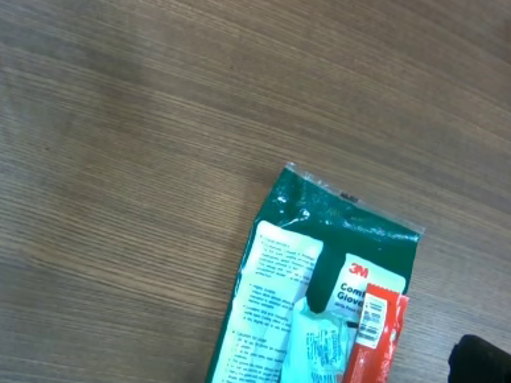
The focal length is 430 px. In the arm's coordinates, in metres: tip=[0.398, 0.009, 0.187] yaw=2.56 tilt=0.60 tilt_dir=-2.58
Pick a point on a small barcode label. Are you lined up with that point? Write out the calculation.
Small barcode label: at (374, 314)
Going straight down, the gripper lands at: (143, 283)
Gap right in the picture ≈ 0.144 m
Gap up in the picture ≈ -0.018 m
Picture right, in the arm's axes = (cos(yaw), sin(yaw)) = (cos(2.56), sin(2.56)) = (-0.836, 0.549)
Picture up, in the arm's axes = (-sin(yaw), cos(yaw)) = (-0.549, -0.836)
Move = gap right * picture right + gap up * picture up = 0.144 * (-0.836, 0.549) + (-0.018) * (-0.549, -0.836) = (-0.111, 0.094) m
Goal = tip + move = (0.398, 0.009) + (-0.111, 0.094) = (0.287, 0.103) m
Distance to move = sqrt((-0.111)^2 + 0.094^2) = 0.145 m
Lined up (within 0.02 m)? 0.145 >= 0.02, so no
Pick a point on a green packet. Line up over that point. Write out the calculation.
Green packet: at (326, 247)
Going straight down, the gripper lands at: (143, 283)
Gap right in the picture ≈ 0.129 m
Gap up in the picture ≈ 0.025 m
Picture right, in the arm's axes = (cos(yaw), sin(yaw)) = (cos(2.56), sin(2.56)) = (-0.836, 0.549)
Picture up, in the arm's axes = (-sin(yaw), cos(yaw)) = (-0.549, -0.836)
Move = gap right * picture right + gap up * picture up = 0.129 * (-0.836, 0.549) + 0.025 * (-0.549, -0.836) = (-0.122, 0.050) m
Goal = tip + move = (0.398, 0.009) + (-0.122, 0.050) = (0.276, 0.059) m
Distance to move = sqrt((-0.122)^2 + 0.050^2) = 0.132 m
Already lined up (within 0.02 m)? 0.132 >= 0.02, so no
